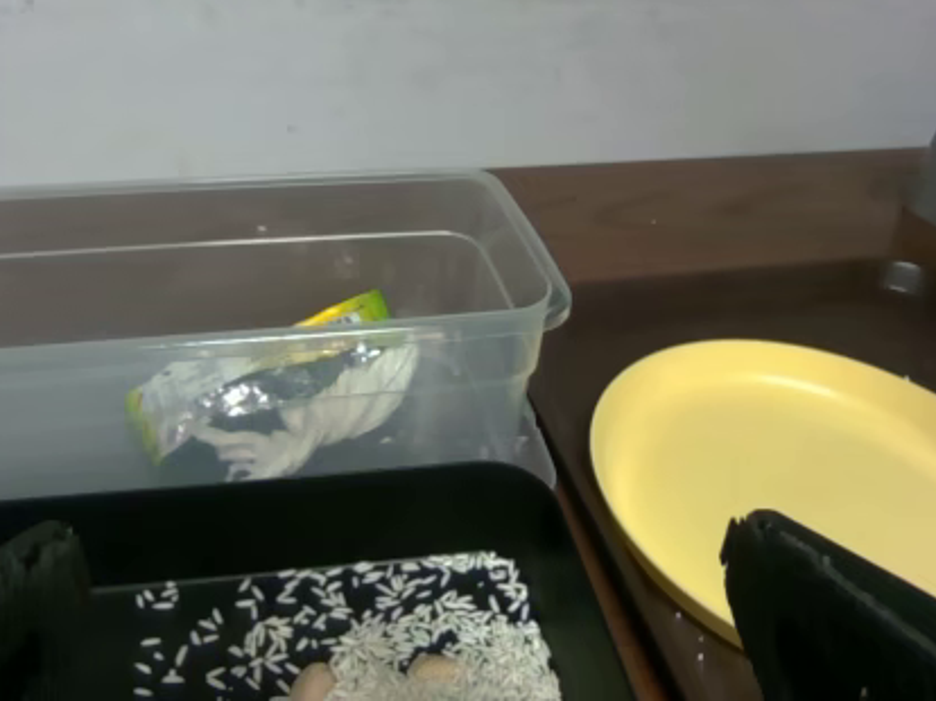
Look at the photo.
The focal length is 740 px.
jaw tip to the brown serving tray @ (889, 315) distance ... 443 mm
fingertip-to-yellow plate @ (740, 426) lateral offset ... right by 161 mm
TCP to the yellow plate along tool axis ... 214 mm
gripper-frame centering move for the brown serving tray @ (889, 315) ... right by 288 mm, down by 128 mm
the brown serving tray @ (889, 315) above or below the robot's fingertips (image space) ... above
